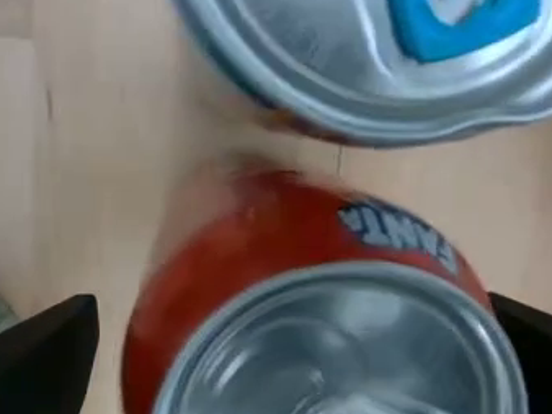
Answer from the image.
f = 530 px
> right or left: the blue-tabbed can seen at x=423, y=23 position relative to gripper in the photo?
[1] left
[2] right
2
> Does the orange-red can seen at x=325, y=365 appear to the left or to the right of the blue-tabbed can seen at x=423, y=23 in the frame?
[1] right
[2] left
2
> To get to the orange-red can seen at x=325, y=365, what vertical direction in the photo does the blue-tabbed can seen at x=423, y=23 need to move in?
[1] up
[2] down
2
